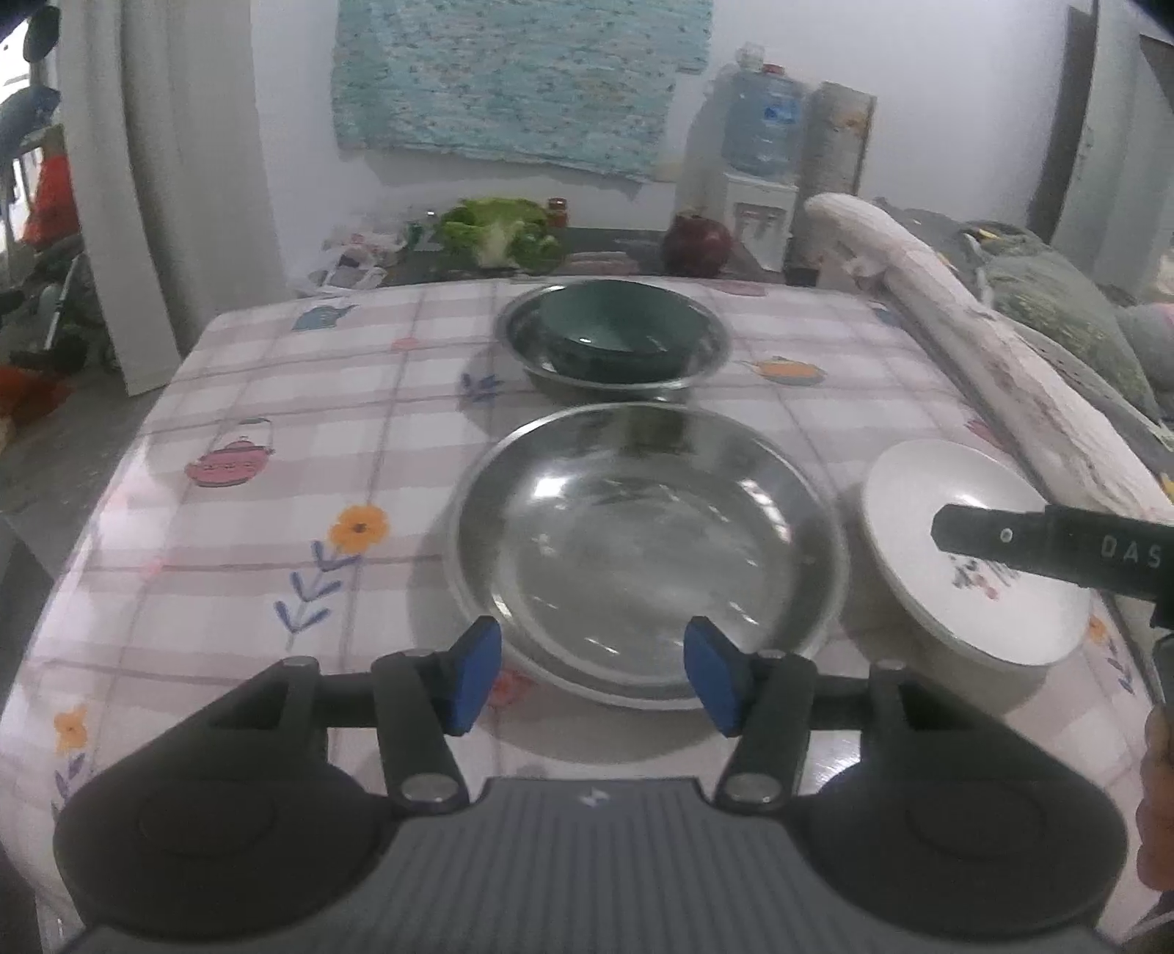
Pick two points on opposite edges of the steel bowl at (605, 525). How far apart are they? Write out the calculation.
Real span ≈ 19.0 cm
Edges: (449, 519), (844, 589)
Span in the image = sqrt((844 - 449)^2 + (589 - 519)^2) = 401 px
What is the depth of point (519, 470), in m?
0.30
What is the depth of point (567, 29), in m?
1.39
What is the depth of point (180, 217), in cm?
105.6
